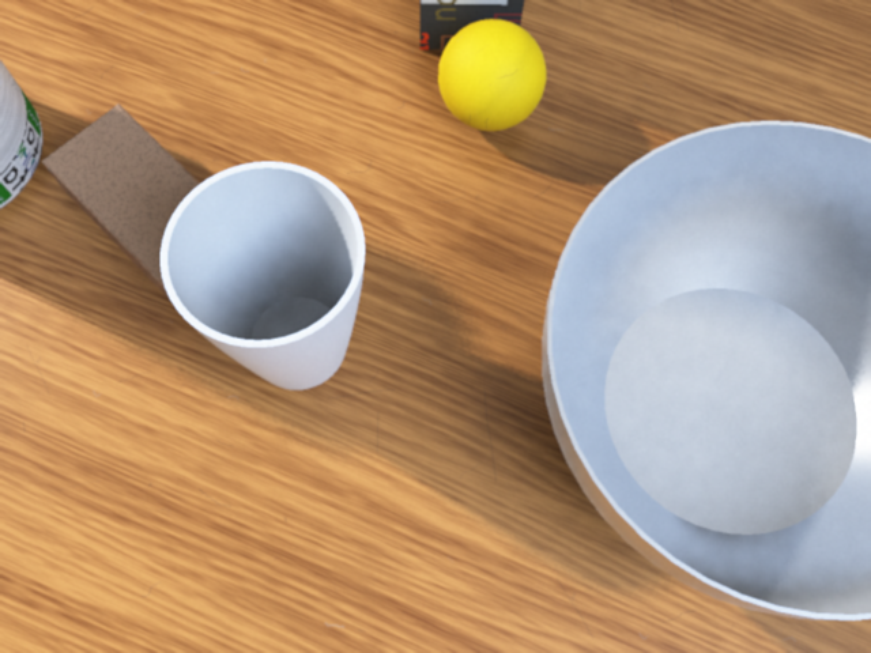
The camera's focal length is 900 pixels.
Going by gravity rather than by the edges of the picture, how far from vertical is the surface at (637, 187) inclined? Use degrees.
about 7°
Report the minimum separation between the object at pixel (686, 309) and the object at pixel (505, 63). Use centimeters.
about 6.1 cm
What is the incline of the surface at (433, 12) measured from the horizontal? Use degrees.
about 90°
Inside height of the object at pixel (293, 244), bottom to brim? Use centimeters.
about 7.4 cm
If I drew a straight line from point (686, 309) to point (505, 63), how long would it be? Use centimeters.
about 10.7 cm
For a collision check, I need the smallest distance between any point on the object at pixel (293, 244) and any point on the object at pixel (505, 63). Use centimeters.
about 7.9 cm
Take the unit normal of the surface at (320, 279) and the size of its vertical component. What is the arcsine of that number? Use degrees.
about 9°
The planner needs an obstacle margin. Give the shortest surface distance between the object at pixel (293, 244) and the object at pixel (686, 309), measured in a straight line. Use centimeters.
about 5.2 cm
